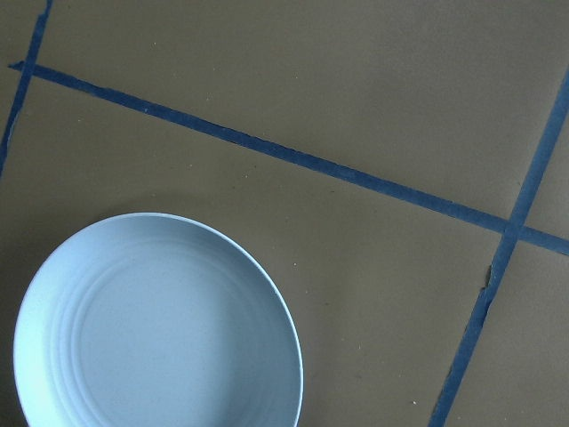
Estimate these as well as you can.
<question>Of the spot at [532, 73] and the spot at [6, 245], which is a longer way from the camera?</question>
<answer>The spot at [6, 245].</answer>
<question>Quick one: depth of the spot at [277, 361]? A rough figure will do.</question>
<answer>30cm.</answer>
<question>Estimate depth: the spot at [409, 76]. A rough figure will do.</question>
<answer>29cm.</answer>
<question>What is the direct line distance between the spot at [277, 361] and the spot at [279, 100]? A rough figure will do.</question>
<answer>19cm.</answer>
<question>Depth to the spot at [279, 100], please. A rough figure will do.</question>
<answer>31cm.</answer>
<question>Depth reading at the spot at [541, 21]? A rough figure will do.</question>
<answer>28cm.</answer>
